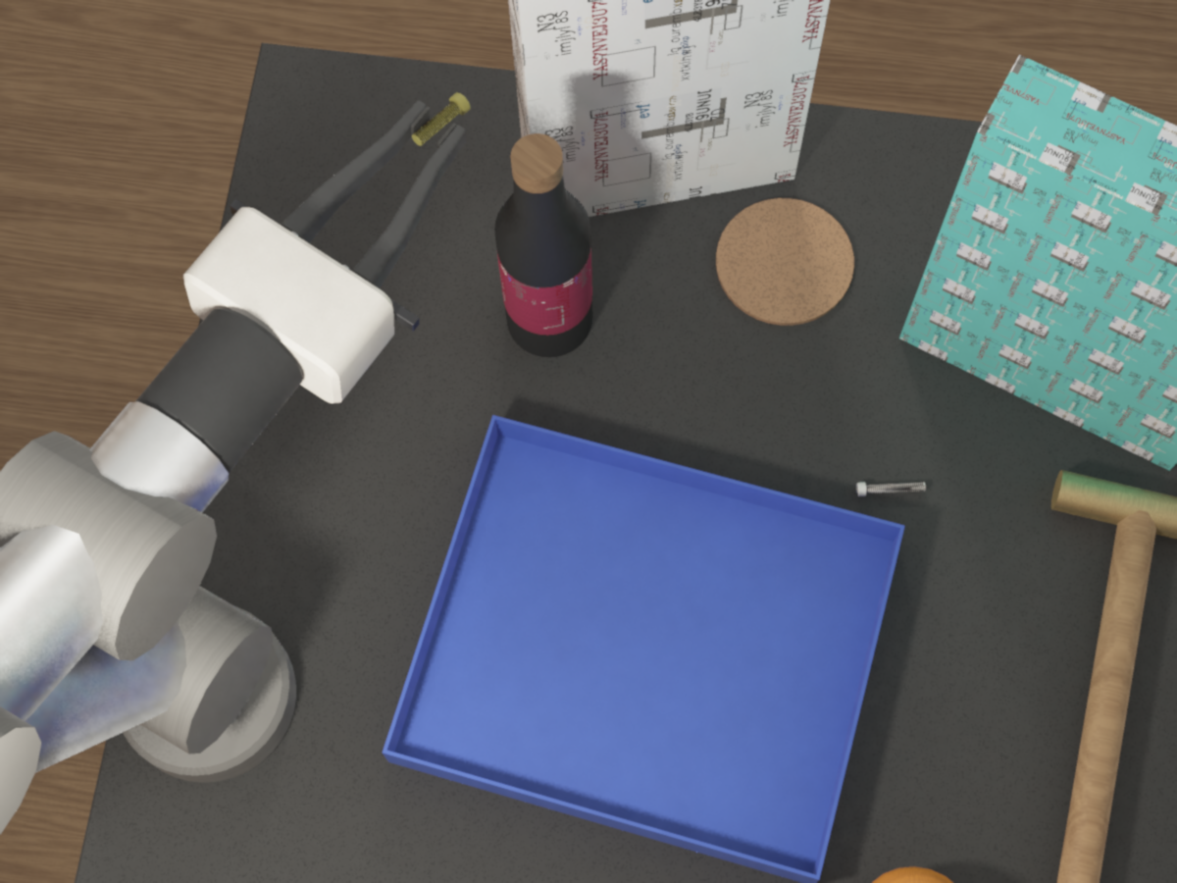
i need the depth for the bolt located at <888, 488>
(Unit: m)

About 1.21 metres.

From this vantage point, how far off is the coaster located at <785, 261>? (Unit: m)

I'd estimate 1.27 metres.

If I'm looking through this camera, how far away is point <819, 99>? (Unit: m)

Roughly 2.08 metres.

